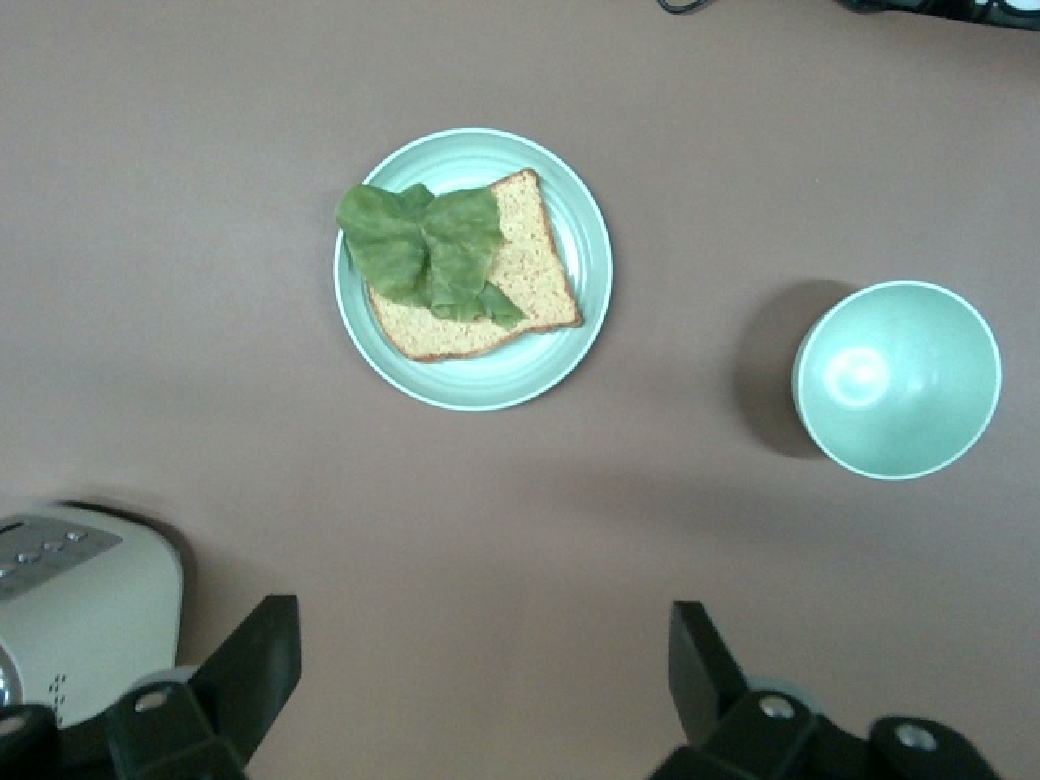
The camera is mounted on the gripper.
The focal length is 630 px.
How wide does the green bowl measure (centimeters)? 13.4 centimeters
